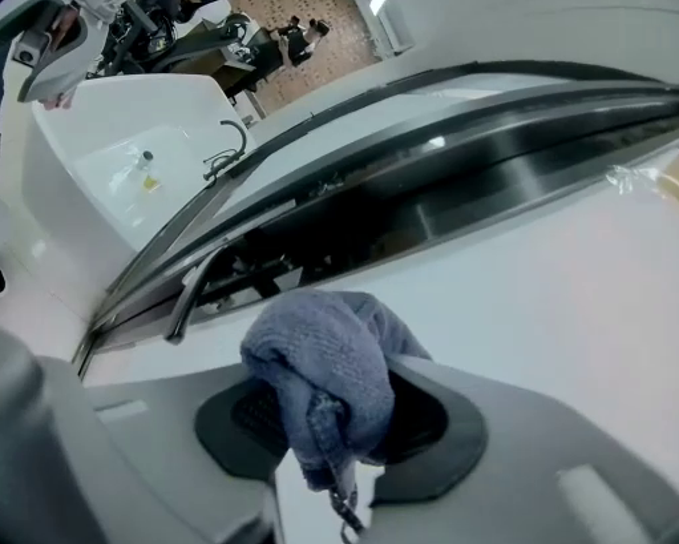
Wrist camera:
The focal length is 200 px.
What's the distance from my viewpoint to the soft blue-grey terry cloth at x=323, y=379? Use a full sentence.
The range from the camera to the soft blue-grey terry cloth at x=323, y=379 is 2.8 inches.

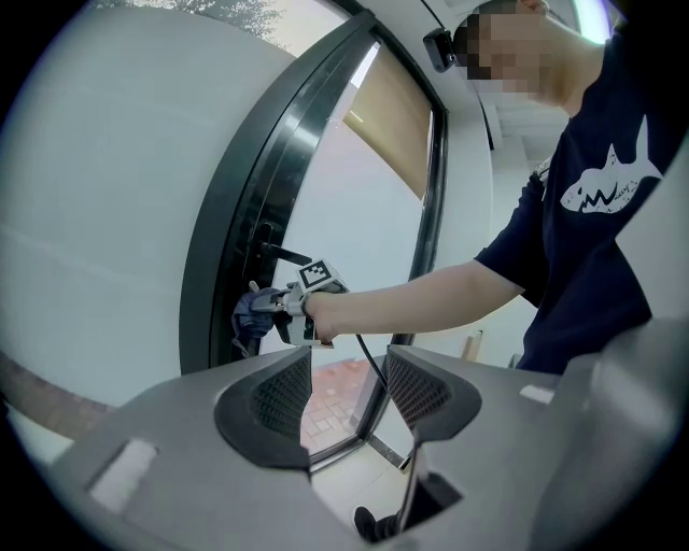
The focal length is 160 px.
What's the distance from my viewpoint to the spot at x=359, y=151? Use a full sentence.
The range from the camera to the spot at x=359, y=151 is 19.3 inches.

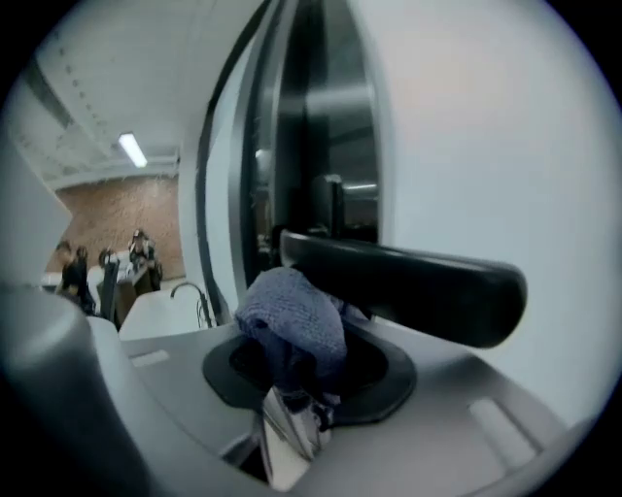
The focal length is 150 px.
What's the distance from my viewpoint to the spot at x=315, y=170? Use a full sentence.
The range from the camera to the spot at x=315, y=170 is 4.9 inches.

